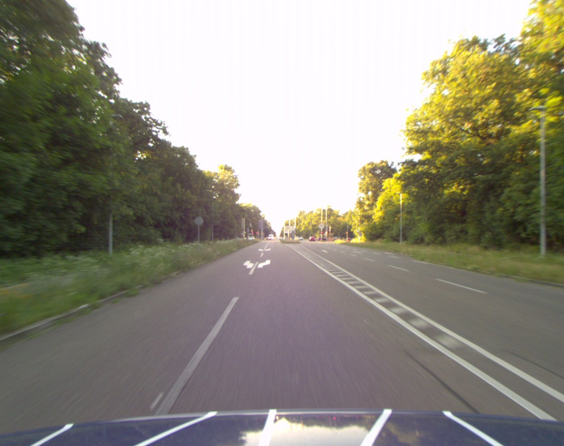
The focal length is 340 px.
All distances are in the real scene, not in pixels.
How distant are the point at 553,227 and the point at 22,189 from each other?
27337 millimetres

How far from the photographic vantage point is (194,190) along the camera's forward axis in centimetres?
4260

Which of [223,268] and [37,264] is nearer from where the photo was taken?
[37,264]

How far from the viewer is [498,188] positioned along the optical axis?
29.9 m

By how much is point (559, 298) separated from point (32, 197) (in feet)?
58.0

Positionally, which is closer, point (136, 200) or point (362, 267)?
point (362, 267)

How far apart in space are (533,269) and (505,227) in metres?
19.4

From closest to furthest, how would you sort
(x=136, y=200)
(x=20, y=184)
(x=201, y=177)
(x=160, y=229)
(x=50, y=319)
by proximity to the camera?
(x=50, y=319)
(x=20, y=184)
(x=136, y=200)
(x=160, y=229)
(x=201, y=177)

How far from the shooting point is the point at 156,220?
32.6 metres

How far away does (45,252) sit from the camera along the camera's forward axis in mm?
15899

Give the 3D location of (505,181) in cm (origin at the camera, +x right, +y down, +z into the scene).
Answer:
(1579, -287, 2468)

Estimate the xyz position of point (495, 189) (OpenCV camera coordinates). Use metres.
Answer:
(15.85, -2.40, 25.80)

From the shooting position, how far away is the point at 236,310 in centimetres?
762

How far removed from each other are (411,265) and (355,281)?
922 cm

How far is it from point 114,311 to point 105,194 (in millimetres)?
14274

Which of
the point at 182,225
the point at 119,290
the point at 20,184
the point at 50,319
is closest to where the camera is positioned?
the point at 50,319

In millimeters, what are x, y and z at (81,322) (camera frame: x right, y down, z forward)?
(-4179, 2064, 6852)

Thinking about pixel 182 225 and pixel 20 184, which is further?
pixel 182 225

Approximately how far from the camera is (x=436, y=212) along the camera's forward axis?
39691mm

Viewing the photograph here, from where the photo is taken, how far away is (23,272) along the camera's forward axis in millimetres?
11712

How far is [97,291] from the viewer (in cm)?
821

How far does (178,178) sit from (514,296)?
1479 inches

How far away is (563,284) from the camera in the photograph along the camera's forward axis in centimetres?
1130
